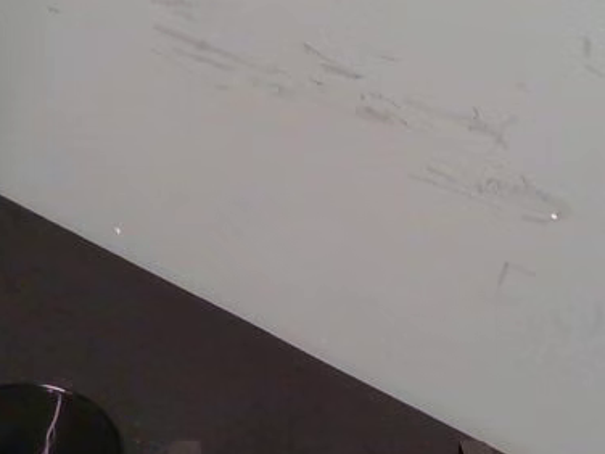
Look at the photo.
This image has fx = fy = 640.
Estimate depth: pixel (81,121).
approx. 45.2 cm
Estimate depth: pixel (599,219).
approx. 36.3 cm
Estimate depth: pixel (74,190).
approx. 47.0 cm
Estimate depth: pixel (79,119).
approx. 45.3 cm
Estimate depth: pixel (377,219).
approx. 40.6 cm
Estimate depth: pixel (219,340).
approx. 41.2 cm
